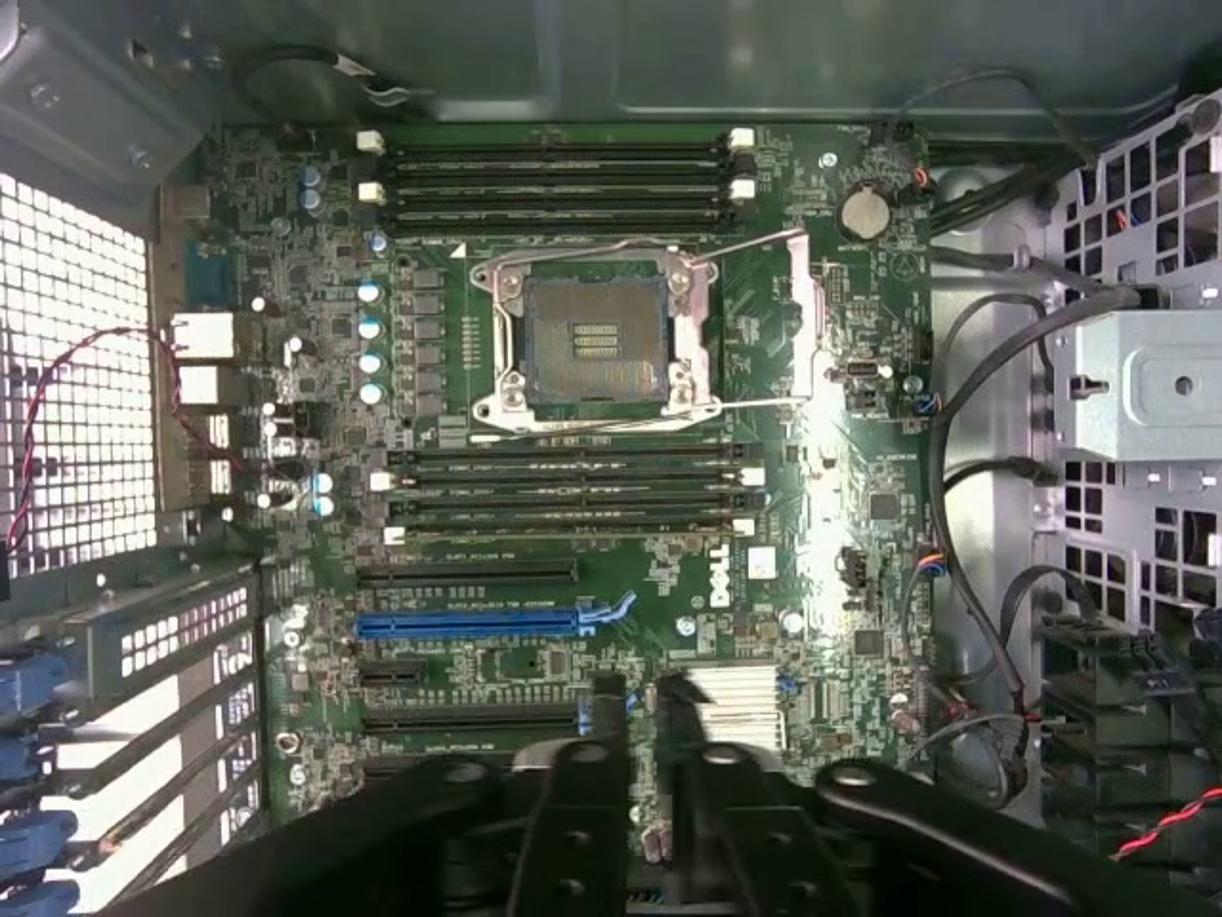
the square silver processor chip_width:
0.06 meters.
